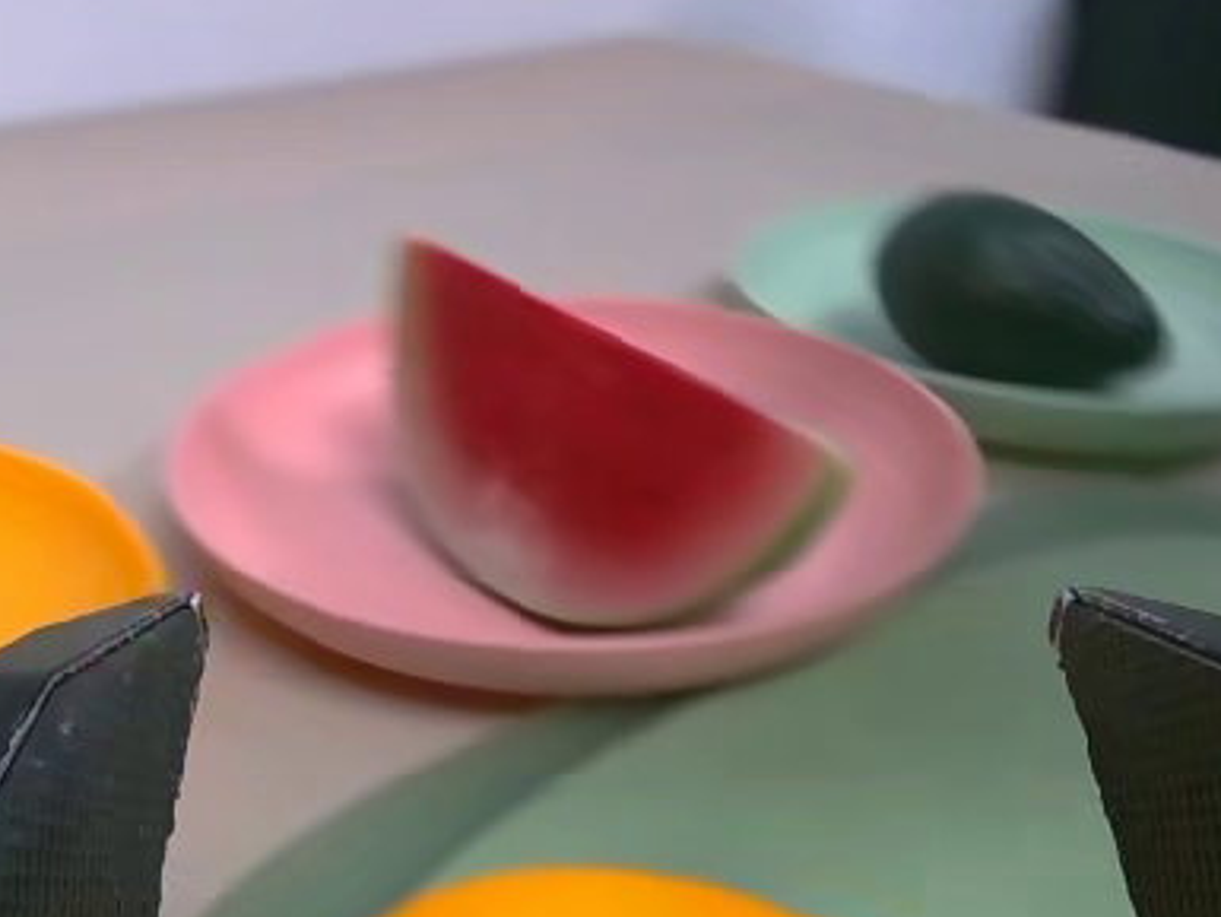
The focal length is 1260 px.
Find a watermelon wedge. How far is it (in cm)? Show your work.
Pixel: (594, 480)
Endpoints: (508, 601), (636, 349)
Span in pixels = sqrt((636 - 508)^2 + (601 - 349)^2) = 283 px
Physical span: about 6.3 cm
Distance from the camera = focal length * physical span / span in pixels = 1260 * 6.3 / 283 = 28.0 cm
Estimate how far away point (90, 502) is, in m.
0.295
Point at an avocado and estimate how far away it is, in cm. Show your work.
Pixel: (997, 290)
Endpoints: (878, 270), (1151, 309)
Span in pixels = sqrt((1151 - 878)^2 + (309 - 270)^2) = 276 px
Physical span: about 8.1 cm
Distance from the camera = focal length * physical span / span in pixels = 1260 * 8.1 / 276 = 37.0 cm
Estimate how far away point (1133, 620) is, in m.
0.092
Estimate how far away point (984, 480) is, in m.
0.336
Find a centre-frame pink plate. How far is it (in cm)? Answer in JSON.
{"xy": [283, 490], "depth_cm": 31.6}
